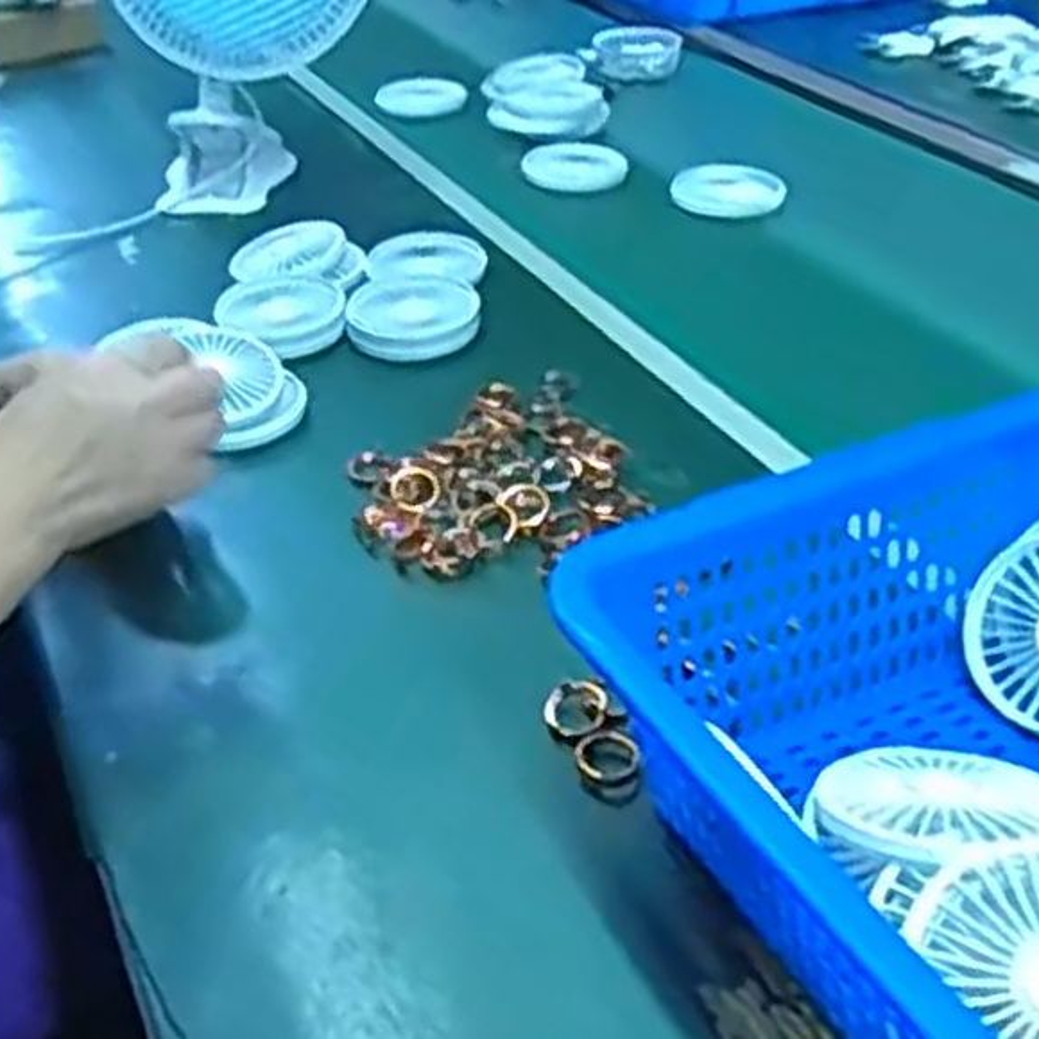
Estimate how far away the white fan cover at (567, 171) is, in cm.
114.1
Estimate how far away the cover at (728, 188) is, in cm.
107.0
